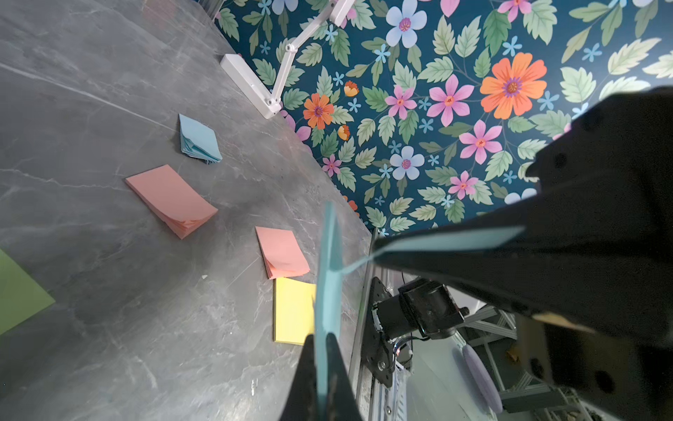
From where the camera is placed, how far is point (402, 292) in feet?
1.344

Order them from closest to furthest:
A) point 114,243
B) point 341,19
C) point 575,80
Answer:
point 114,243, point 341,19, point 575,80

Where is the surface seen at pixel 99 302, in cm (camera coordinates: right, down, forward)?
(-17.0, 6.4, 17.6)

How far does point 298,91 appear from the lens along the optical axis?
654 millimetres

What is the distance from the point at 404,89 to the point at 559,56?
316 millimetres

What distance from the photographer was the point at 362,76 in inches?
23.85

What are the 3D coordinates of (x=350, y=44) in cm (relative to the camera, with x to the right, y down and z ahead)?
(6.2, -39.1, 58.6)

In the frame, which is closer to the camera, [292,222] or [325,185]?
[292,222]

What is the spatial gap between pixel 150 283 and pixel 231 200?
0.147 meters

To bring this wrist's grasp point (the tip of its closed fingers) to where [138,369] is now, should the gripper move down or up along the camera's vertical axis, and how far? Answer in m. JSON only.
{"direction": "down", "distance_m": 0.059}

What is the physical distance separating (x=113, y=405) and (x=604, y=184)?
269mm

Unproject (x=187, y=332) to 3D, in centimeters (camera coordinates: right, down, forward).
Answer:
(-12.3, 10.1, 21.0)

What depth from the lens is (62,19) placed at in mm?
275

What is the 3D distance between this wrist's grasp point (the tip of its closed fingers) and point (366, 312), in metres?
0.369

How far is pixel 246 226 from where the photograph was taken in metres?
0.330

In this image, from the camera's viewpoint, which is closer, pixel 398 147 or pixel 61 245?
pixel 61 245

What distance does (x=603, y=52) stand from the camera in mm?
486

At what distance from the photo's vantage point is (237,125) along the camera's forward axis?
43.7 cm

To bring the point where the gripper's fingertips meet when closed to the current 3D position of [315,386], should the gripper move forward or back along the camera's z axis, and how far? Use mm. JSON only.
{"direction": "back", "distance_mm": 30}

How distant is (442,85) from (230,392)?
680mm

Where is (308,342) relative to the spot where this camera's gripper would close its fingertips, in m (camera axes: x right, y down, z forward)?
(-0.006, -0.006, -0.009)

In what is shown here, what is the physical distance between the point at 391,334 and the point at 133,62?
21.63 inches

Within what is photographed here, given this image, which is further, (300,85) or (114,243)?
(300,85)

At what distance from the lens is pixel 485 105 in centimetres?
56.5

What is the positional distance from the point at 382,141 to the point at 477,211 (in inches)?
12.87

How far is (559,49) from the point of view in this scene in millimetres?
499

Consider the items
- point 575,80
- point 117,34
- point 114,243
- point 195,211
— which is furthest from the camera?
point 575,80
